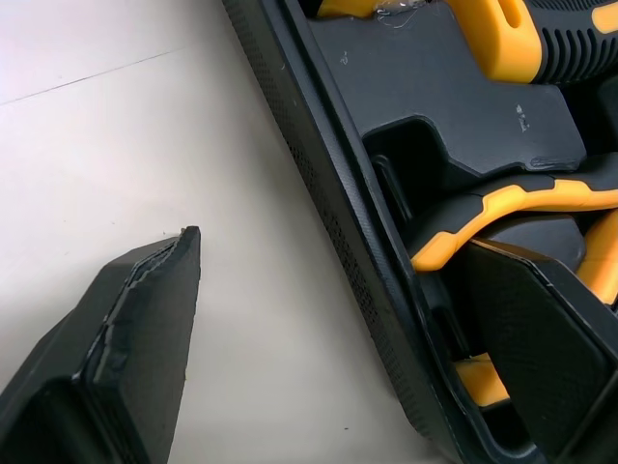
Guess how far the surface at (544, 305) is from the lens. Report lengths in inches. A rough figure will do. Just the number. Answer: 3
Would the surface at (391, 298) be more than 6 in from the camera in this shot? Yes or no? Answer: No
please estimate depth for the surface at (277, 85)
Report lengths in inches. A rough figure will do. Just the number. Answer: 4
